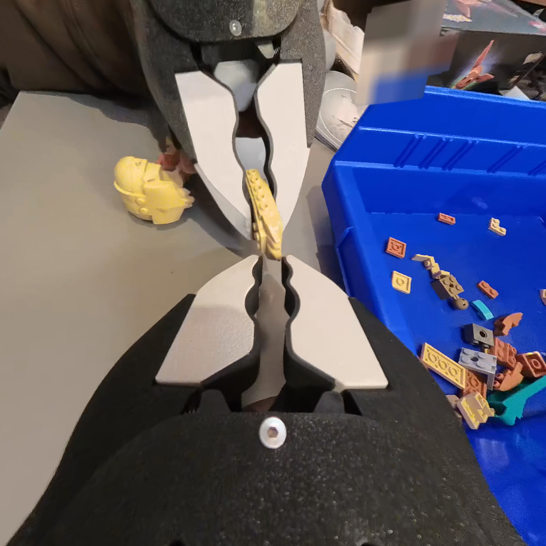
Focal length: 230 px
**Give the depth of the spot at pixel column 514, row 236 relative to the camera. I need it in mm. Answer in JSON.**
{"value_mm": 247}

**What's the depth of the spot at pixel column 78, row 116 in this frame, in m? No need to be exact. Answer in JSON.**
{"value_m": 0.23}

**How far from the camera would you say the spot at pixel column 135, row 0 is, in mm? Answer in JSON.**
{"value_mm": 102}

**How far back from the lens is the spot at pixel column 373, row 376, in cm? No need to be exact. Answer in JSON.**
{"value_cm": 7}

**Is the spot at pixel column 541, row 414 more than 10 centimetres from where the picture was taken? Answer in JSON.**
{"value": true}

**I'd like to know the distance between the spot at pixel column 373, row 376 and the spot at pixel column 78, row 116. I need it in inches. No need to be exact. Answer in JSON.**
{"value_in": 13}

